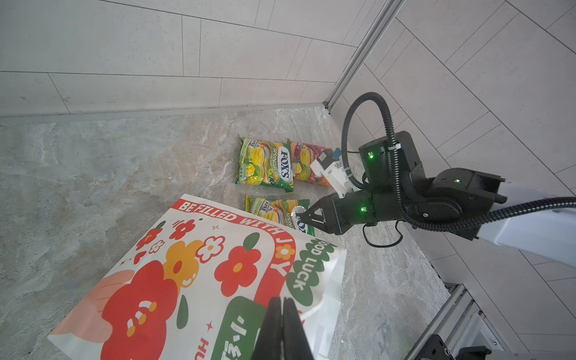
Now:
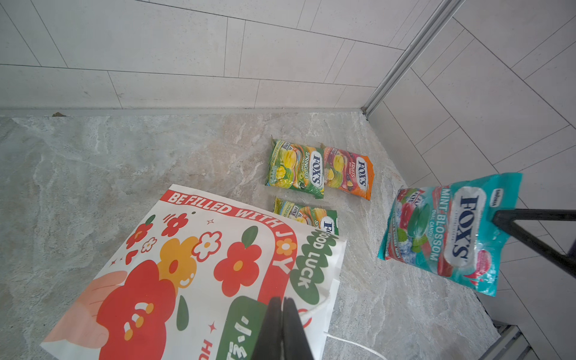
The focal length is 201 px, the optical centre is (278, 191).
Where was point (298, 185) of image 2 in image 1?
[268, 181]
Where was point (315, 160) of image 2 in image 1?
[283, 155]
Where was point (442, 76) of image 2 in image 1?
[391, 71]
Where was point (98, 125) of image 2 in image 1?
[43, 134]
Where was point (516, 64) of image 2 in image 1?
[447, 60]
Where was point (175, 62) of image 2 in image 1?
[127, 62]
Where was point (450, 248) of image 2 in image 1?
moved
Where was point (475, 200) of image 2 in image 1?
moved
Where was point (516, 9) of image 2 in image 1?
[443, 12]
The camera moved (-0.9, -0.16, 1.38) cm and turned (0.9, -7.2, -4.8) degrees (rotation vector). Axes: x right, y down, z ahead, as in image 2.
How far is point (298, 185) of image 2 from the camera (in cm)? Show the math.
Same point in image 1: (268, 181)
Lens distortion: small
With the camera's turn undone = (268, 181) rotated by (-0.9, 7.2, 4.8) degrees = (294, 184)
Shift in x = 294 - 298 = -4 px, too small to triangulate
Estimated depth ~ 49.8 cm
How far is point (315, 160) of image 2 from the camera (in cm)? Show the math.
Same point in image 1: (283, 155)
Lens distortion: small
With the camera's turn undone = (283, 155) rotated by (-0.9, 7.2, 4.8) degrees = (311, 159)
Shift in x = 311 - 315 = -4 px, too small to triangulate
Estimated depth ~ 54.0 cm
